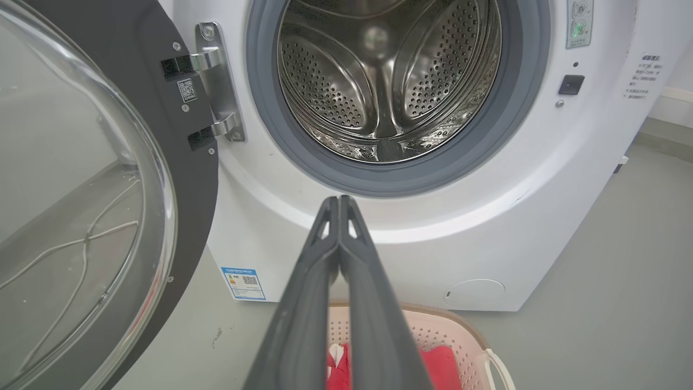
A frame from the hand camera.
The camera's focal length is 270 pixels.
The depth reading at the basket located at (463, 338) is 41.9 cm.
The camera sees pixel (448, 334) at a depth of 43.7 cm.
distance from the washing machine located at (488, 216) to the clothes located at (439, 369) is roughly 24.7 cm
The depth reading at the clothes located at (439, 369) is 40.7 cm.
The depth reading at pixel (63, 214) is 21.0 cm.
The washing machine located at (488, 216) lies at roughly 40.0 cm from the camera.
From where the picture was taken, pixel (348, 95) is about 71.2 cm away.
